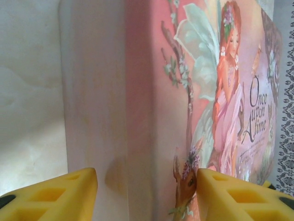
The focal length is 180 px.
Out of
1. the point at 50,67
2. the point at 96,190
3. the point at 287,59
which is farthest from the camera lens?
the point at 287,59

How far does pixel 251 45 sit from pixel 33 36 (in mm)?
156

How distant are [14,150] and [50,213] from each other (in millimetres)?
72

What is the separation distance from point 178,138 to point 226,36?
2.87 inches

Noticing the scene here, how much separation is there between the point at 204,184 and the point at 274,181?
0.730 metres

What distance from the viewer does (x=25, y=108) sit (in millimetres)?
109

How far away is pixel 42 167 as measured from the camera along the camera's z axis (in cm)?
11.9

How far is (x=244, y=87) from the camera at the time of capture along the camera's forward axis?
0.456 ft

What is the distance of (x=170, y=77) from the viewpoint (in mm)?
72

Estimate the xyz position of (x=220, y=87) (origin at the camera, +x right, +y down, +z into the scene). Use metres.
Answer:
(0.046, -0.014, 0.107)

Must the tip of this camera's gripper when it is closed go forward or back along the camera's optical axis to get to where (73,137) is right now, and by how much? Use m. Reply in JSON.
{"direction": "forward", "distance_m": 0.024}

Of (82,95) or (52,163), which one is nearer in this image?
(82,95)

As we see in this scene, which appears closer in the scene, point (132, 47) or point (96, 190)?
point (132, 47)

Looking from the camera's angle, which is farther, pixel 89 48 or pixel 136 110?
pixel 89 48

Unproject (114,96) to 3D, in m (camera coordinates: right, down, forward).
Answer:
(-0.013, -0.007, 0.081)

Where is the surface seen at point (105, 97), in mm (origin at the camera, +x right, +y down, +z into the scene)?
(-18, -7, 86)

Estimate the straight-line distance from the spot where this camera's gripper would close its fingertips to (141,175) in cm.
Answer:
2.3

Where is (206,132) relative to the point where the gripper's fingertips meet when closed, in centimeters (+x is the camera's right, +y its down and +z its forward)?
(3.3, -2.3, 0.4)

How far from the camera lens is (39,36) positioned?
11.1 centimetres

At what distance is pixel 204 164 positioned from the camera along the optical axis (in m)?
0.099

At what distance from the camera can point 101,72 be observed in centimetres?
8.7

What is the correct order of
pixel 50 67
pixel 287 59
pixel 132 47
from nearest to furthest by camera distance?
pixel 132 47, pixel 50 67, pixel 287 59

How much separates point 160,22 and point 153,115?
0.114 ft

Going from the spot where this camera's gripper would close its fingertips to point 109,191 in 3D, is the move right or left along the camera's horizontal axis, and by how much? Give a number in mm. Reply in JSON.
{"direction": "left", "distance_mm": 19}

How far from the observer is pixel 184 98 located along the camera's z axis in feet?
0.261

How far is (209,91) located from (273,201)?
0.179ft

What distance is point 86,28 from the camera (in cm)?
9.4
